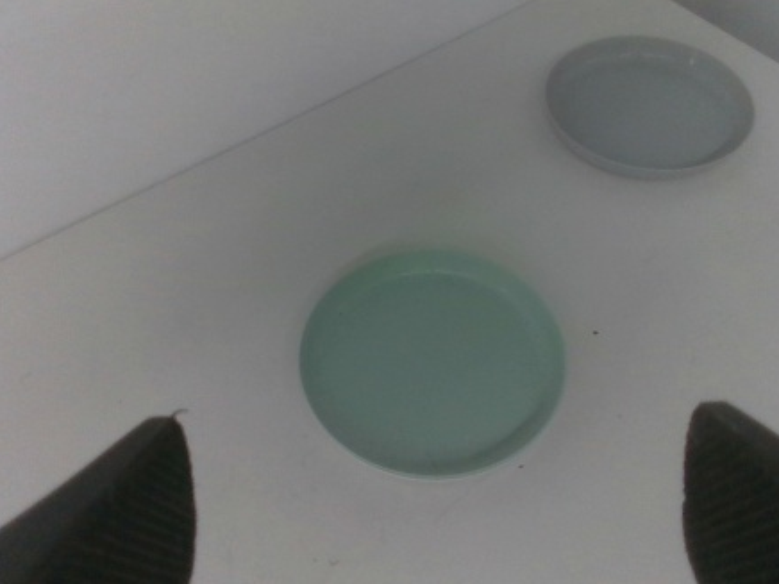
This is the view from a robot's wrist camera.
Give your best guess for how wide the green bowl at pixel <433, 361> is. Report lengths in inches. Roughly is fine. ~7 in
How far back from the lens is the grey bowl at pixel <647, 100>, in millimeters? ~751 mm
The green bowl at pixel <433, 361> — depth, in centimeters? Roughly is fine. ~59 cm
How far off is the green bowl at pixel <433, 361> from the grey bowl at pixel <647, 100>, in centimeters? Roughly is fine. ~34 cm
